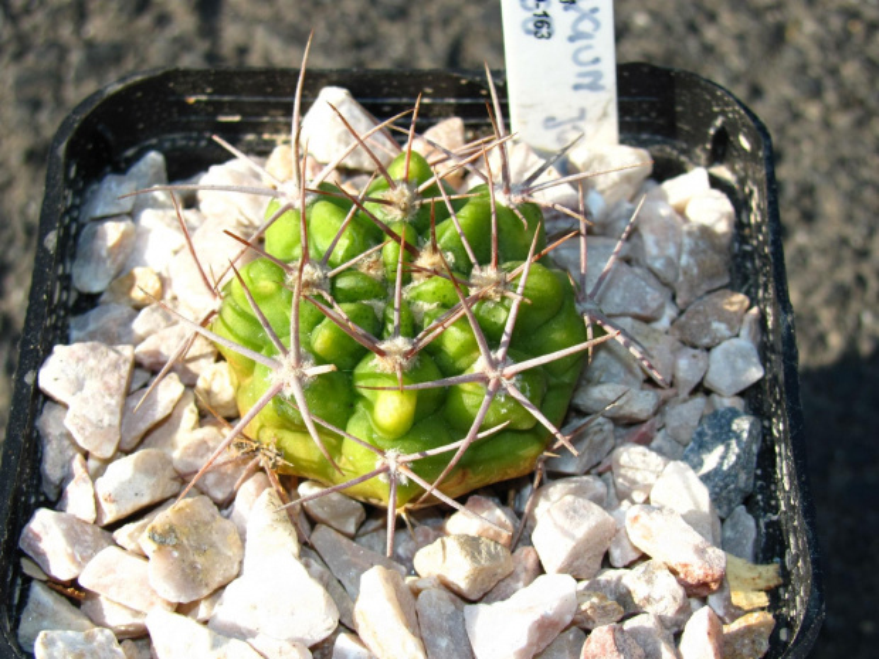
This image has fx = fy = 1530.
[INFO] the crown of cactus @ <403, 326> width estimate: 1.3 inches
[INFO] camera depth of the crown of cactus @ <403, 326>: 5.4 inches
